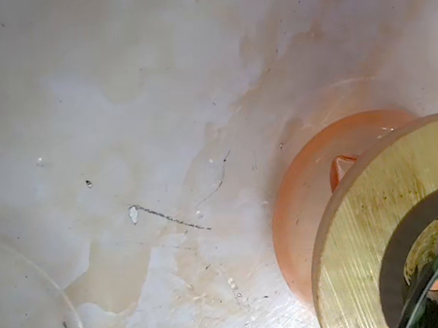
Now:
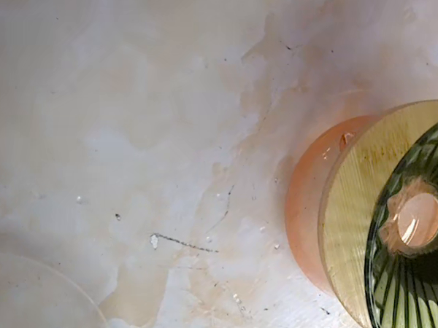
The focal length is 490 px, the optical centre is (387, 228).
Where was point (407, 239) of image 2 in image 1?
moved
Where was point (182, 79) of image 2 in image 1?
[168, 15]
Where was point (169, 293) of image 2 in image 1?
[152, 276]
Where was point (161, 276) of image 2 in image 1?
[143, 256]
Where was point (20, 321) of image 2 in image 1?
out of view
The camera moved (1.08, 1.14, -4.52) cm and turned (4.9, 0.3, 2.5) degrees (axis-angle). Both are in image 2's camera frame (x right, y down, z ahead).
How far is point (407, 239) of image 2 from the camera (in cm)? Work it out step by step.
Same point in image 1: it moved, so can't triangulate
Depth ≈ 21.6 cm
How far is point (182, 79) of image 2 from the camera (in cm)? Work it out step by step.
Same point in image 1: (168, 15)
Lens distortion: small, but non-square pixels can throw off triangulation
Depth ≈ 25.6 cm
